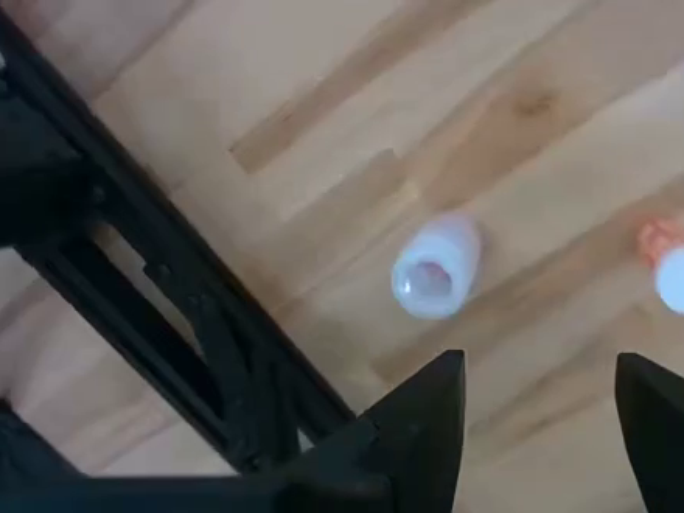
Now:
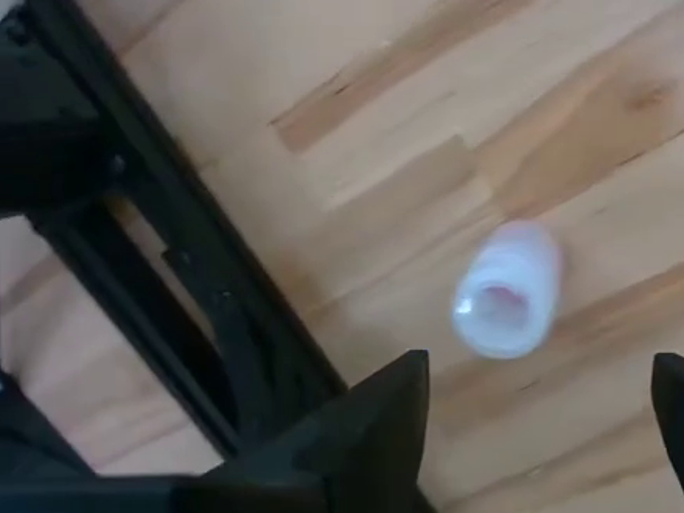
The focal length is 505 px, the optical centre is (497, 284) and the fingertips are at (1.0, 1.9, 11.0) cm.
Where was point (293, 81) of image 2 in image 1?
[243, 115]
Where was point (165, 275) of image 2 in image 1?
[144, 288]
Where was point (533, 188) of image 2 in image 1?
[454, 187]
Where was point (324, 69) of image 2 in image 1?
[269, 101]
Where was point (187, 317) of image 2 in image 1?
[167, 323]
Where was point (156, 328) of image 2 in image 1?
[140, 335]
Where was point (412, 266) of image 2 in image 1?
[362, 260]
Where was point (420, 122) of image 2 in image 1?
[355, 140]
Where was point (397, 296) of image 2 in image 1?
[350, 287]
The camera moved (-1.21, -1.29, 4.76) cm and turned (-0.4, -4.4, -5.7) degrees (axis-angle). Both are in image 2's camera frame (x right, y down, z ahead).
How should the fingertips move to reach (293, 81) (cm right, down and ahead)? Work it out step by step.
Same point in image 1: (243, 115)
Lens distortion: small, but there's too little parallax to triangulate reliably
Depth by eye ~ 20.1 cm
Right of the camera = (x - centre x) * depth / focal length = (293 - 497) * 20.1 / 505 = -8.1 cm
Down from the camera = (y - centre y) * depth / focal length = (81 - 284) * 20.1 / 505 = -8.1 cm
Offset = (right, down, depth) - fingertips = (-8.1, -8.1, 20.1) - (1.0, 1.9, 11.0) = (-9.1, -10.0, 9.1) cm
Between the fingers? no
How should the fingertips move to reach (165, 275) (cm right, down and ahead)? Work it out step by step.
Same point in image 1: (144, 288)
Lens distortion: small
With the camera's turn undone = (144, 288) rotated by (0.4, 4.4, 5.7) degrees = (200, 253)
Parallax in x = 200 - 165 = 35 px
Pixels from centre = 200 - 497 = -297 px
Depth = (focal length * move right - pixels from centre * move ahead) / parallax = (505 * (-1.21) - (-297) * 4.76) / 35 = (-611.05 - (-1413.72)) / 35 = 802.67 / 35 = 22.9 cm
Right of the camera = (x - centre x) * depth / focal length = (165 - 497) * 22.9 / 505 = -15.1 cm
Down from the camera = (y - centre y) * depth / focal length = (275 - 284) * 22.9 / 505 = -0.4 cm
Offset = (right, down, depth) - fingertips = (-15.1, -0.4, 22.9) - (1.0, 1.9, 11.0) = (-16.1, -2.3, 11.9) cm
Between the fingers? no
